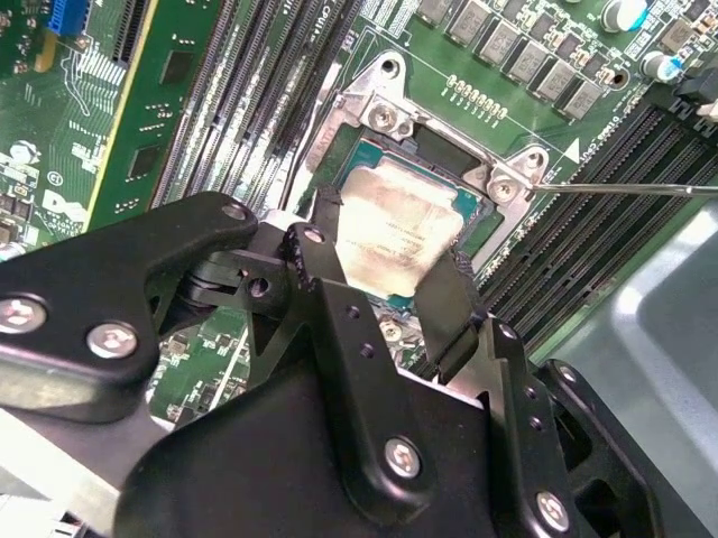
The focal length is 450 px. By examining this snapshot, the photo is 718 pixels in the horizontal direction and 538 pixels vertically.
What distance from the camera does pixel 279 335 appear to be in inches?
3.90

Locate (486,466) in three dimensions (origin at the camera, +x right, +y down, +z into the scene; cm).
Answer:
(2.3, 3.5, 7.7)

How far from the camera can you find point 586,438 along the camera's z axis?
0.330ft

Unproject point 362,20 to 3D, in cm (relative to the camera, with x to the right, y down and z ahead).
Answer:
(0.2, -7.0, 12.6)

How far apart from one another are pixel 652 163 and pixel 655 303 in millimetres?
51

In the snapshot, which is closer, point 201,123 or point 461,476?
point 461,476

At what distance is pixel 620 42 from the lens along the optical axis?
5.04 inches

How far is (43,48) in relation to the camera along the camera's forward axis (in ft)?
0.400

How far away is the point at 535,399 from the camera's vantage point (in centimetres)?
9.3

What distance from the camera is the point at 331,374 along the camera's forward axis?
7.3 centimetres

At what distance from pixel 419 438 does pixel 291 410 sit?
0.064ft

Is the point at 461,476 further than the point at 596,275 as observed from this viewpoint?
No

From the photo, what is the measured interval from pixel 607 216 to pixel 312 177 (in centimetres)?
10.4

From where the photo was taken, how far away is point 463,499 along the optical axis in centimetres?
6.9

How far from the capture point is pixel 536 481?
7.1 centimetres

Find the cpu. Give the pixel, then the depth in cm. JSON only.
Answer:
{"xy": [394, 221], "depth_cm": 15.0}

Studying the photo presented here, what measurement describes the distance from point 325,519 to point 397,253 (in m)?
0.108

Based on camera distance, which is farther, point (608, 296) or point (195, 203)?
point (608, 296)

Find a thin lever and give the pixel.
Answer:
(628, 188)
